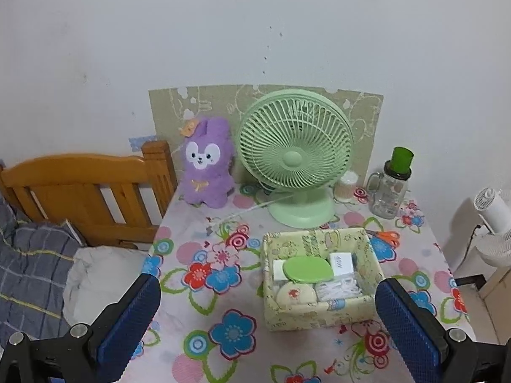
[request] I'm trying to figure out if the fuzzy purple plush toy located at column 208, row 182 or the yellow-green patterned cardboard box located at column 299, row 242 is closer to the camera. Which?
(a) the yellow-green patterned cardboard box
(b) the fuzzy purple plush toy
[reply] a
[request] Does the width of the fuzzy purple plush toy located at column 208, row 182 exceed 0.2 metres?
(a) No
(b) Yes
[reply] a
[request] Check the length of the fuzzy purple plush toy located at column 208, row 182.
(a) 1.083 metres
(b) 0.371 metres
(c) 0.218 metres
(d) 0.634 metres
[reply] c
